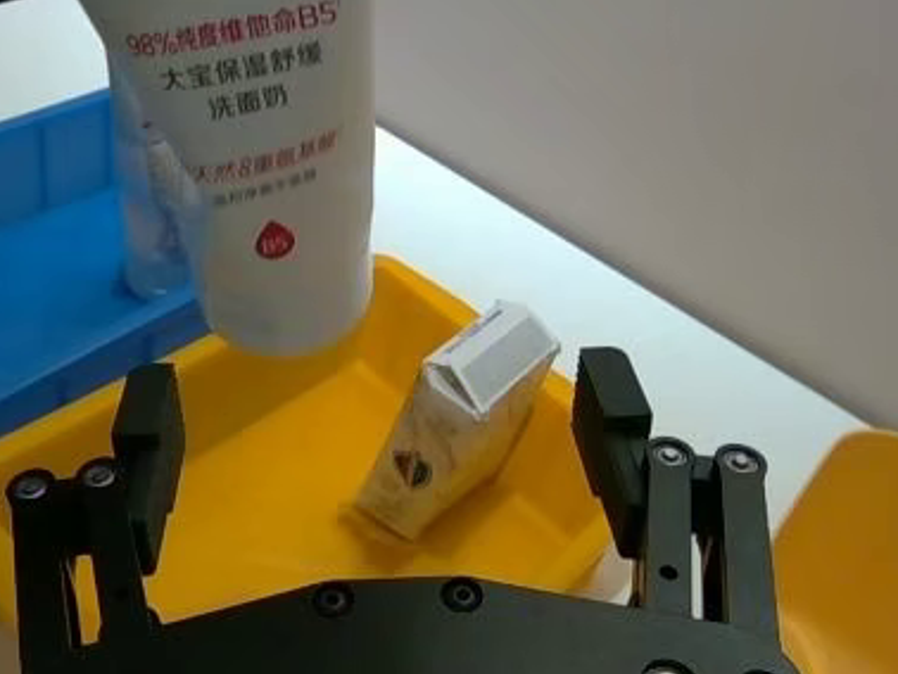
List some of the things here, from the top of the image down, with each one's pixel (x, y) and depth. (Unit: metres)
1. clear plastic bottle: [153, 181]; 0.465 m
2. small white box: [471, 399]; 0.359 m

